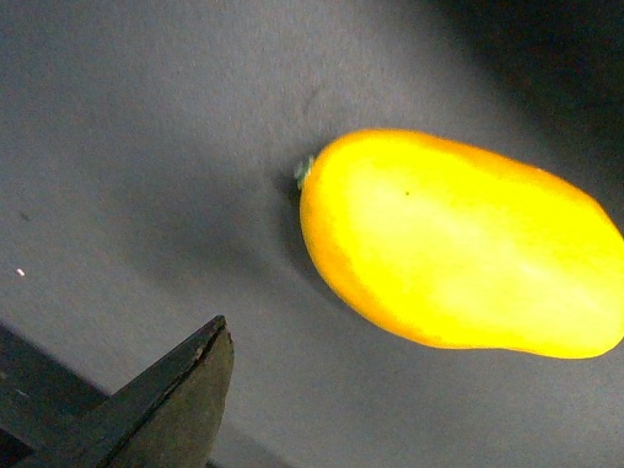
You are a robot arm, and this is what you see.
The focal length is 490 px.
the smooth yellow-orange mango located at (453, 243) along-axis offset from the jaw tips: 2.8 cm
